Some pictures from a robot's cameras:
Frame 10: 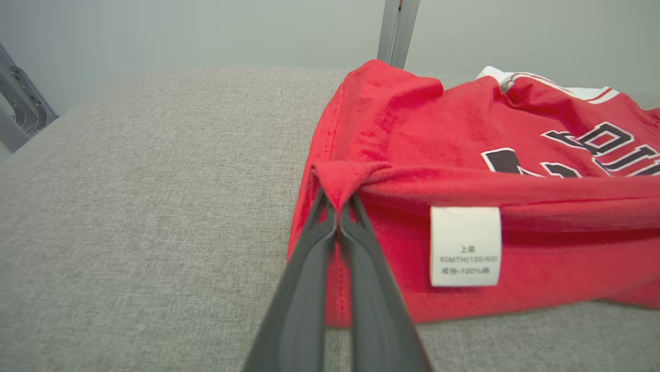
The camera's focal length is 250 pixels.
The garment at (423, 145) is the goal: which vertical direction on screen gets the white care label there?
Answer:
Up
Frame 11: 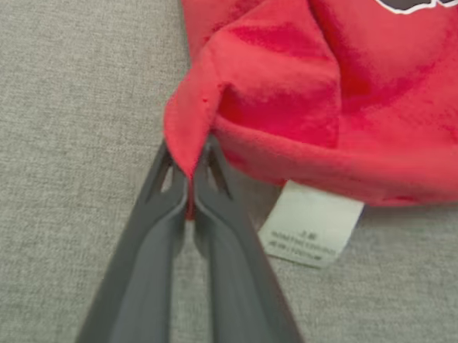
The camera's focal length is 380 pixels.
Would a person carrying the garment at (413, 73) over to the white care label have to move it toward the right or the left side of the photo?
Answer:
Left
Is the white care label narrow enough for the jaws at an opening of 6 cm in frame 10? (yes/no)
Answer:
Yes
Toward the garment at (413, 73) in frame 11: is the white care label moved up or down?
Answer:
Up
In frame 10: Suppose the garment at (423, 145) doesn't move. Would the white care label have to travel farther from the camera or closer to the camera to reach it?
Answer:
Farther
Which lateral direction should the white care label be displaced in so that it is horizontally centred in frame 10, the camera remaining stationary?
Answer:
Left
